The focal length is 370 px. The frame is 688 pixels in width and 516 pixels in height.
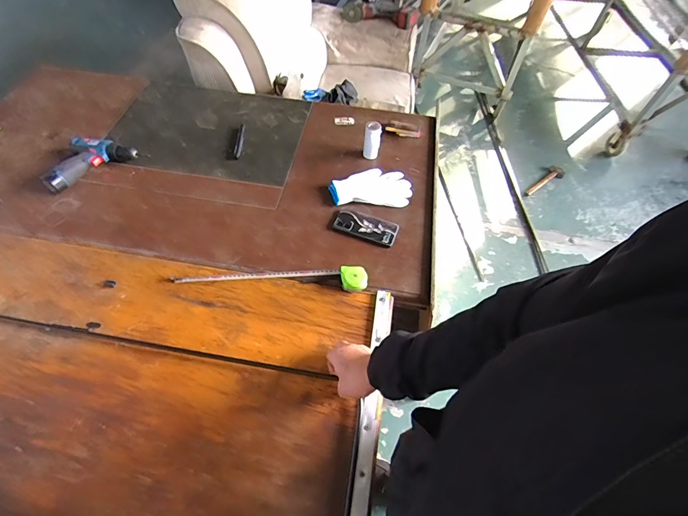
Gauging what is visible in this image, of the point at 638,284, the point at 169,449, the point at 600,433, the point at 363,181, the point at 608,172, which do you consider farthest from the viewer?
the point at 608,172

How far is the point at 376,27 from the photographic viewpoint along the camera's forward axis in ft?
6.605

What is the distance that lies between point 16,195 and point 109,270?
36.9 cm

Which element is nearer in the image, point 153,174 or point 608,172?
point 153,174

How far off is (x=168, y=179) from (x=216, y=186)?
5.42 inches

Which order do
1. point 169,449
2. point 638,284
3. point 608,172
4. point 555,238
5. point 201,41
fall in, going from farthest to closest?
point 608,172
point 555,238
point 201,41
point 169,449
point 638,284

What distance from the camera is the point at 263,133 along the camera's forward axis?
1.121 meters

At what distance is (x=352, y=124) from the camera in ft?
3.808

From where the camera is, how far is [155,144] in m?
1.024

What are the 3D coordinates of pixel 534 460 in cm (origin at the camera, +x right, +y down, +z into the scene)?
(12.8, 13.6, 24.5)

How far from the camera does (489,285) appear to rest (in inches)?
68.37

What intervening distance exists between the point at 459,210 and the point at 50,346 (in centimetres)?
180.6

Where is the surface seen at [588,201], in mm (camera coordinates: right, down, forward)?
(1358, -312, 2029)

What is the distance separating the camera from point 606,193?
209.1cm

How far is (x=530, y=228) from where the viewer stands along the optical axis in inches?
76.40

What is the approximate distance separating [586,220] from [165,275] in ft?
6.786

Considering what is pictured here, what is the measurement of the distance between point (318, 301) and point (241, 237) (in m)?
0.256

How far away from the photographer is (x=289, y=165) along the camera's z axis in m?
1.047

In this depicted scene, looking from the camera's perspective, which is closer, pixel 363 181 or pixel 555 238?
pixel 363 181

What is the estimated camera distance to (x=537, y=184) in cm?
207.5

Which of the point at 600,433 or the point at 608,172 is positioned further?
the point at 608,172

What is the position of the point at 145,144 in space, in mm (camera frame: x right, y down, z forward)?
(-554, -318, 1022)

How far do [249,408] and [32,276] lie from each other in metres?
0.590
